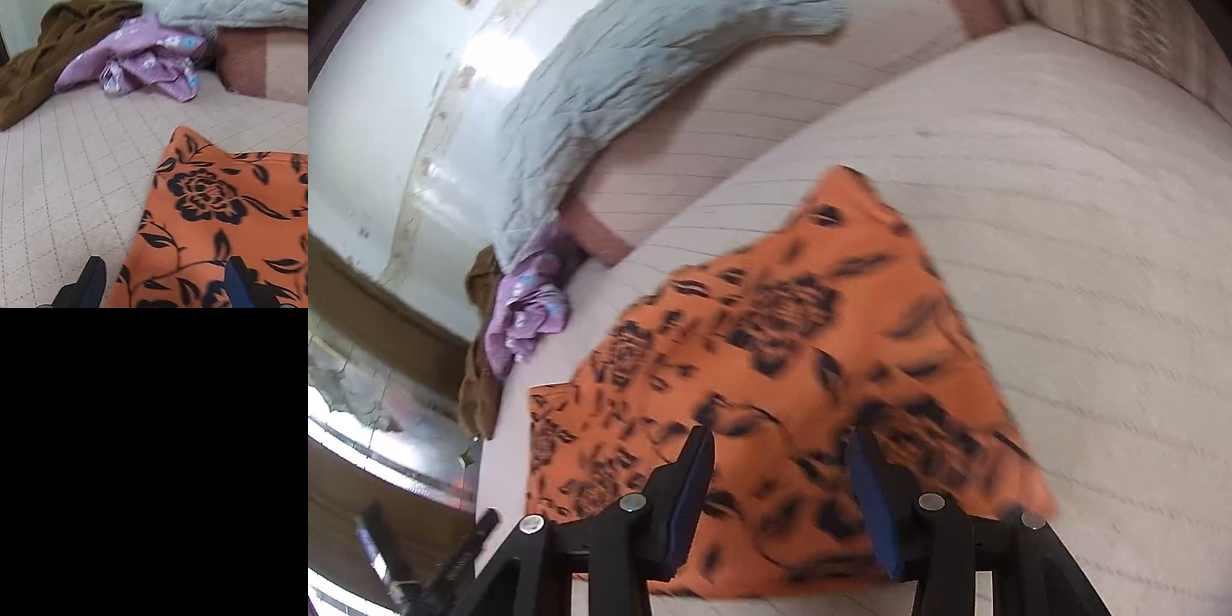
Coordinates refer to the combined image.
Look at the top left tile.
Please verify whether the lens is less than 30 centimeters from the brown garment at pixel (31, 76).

no

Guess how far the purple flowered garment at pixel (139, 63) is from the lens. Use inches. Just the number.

17.0

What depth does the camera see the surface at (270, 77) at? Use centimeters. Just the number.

46.0

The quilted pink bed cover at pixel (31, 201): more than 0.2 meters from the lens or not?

yes

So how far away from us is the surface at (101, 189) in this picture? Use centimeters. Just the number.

30.1

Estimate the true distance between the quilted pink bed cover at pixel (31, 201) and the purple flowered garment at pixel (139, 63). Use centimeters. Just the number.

28.6

